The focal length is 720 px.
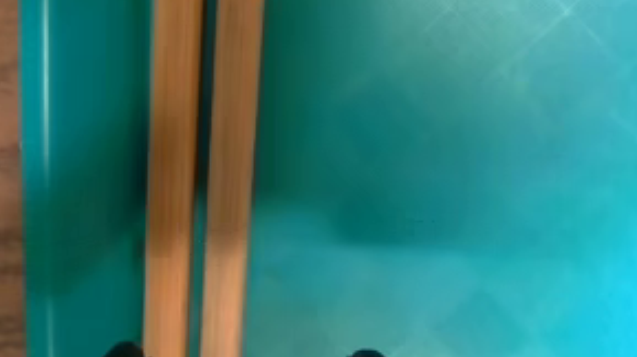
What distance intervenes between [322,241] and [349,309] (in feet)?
0.042

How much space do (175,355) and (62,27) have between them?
60 millimetres

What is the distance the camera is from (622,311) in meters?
0.127

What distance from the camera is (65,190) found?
0.105 meters

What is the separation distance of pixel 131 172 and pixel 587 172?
7.4 cm

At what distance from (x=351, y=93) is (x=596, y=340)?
59 millimetres

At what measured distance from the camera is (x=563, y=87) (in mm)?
118

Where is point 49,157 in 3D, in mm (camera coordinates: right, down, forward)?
(-40, -3, 102)

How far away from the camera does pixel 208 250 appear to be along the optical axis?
0.122 metres

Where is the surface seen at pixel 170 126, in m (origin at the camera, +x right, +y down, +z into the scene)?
(-0.024, -0.009, 0.115)

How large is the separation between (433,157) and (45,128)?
62 mm

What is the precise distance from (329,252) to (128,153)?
0.038 meters

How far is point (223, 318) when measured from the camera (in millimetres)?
125

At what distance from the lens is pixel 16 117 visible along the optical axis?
12.0cm

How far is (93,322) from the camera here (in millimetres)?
115

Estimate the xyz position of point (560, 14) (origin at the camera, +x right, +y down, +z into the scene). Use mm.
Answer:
(38, -26, 115)

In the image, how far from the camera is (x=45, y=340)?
110 millimetres

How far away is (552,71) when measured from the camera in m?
0.117
